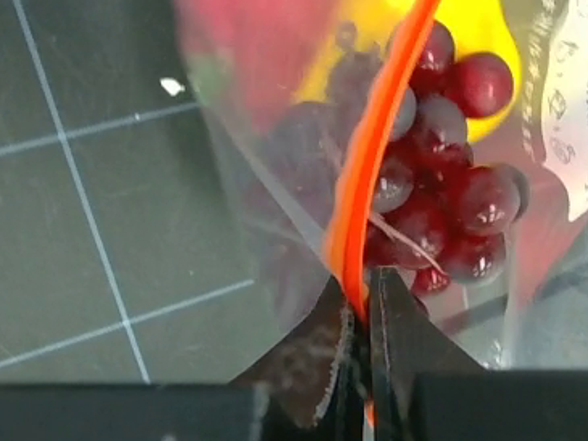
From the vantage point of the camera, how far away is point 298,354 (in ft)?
0.304

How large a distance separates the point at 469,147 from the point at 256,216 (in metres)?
0.205

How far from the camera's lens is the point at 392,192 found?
17.3 cm

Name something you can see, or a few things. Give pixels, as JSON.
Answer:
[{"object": "yellow fruit", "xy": [472, 13]}]

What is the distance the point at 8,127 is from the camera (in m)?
0.327

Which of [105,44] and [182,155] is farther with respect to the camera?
[182,155]

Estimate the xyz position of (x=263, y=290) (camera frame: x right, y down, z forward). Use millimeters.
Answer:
(-17, 42, 388)

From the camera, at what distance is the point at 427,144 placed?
0.174 m

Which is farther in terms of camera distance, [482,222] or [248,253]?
[248,253]

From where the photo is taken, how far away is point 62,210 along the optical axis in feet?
1.132

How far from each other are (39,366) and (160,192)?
0.115 m

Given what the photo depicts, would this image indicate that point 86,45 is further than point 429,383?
Yes

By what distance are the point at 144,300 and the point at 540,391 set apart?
35.2cm

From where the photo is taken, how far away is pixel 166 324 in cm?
37.8

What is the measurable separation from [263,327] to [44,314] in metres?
0.121

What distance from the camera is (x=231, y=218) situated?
370 mm

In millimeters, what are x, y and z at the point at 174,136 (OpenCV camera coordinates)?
(-63, -45, 348)

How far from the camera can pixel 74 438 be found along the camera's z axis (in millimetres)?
35
